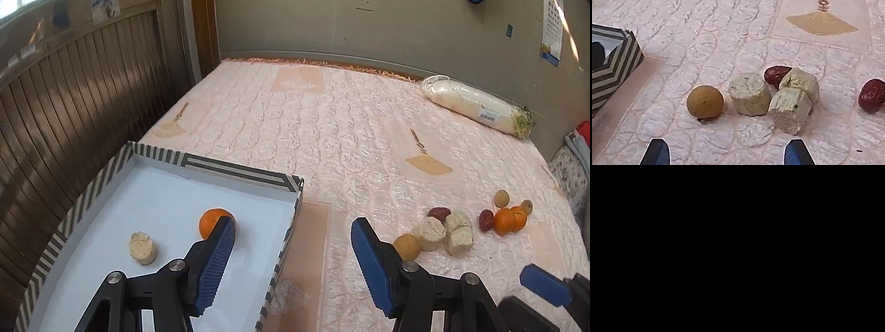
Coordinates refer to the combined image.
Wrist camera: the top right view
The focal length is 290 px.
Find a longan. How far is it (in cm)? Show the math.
Position in the image: (705, 101)
Edge pixels: (686, 107), (723, 98)
Apparent size = √((723 - 686)² + (107 - 98)²) = 38 px
Actual size ≈ 2.9 cm
Depth = focal length × actual size / apparent size = 290 × 2.9 / 38 = 22.1 cm
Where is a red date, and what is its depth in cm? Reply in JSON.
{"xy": [777, 75], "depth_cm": 22.8}
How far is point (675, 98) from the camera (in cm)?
25.3
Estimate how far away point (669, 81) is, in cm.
27.0
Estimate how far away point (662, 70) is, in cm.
28.4
